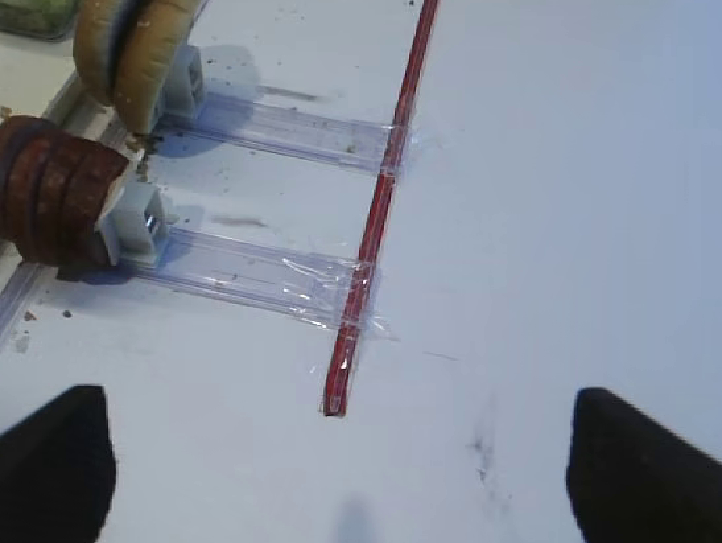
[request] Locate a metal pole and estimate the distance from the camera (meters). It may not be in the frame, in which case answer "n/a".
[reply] n/a
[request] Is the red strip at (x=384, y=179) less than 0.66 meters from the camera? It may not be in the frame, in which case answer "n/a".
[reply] yes
